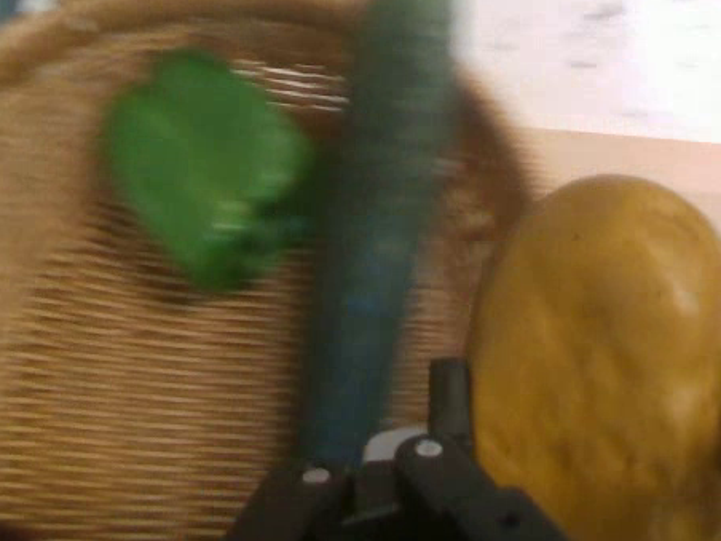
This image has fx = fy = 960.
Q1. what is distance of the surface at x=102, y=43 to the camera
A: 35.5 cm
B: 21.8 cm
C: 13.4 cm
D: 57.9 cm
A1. A

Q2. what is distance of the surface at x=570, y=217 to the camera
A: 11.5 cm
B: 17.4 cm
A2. B

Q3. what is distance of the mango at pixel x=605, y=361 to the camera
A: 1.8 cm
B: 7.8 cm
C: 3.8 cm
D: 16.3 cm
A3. D

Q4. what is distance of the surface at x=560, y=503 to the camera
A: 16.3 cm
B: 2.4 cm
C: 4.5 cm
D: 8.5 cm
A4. A

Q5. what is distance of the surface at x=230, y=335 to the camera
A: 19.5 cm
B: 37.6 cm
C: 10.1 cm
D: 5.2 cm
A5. B

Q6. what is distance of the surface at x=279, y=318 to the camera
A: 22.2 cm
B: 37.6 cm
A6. B

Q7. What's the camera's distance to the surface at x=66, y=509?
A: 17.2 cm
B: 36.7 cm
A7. B

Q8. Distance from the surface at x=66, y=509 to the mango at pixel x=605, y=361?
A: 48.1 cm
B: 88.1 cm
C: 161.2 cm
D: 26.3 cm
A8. D

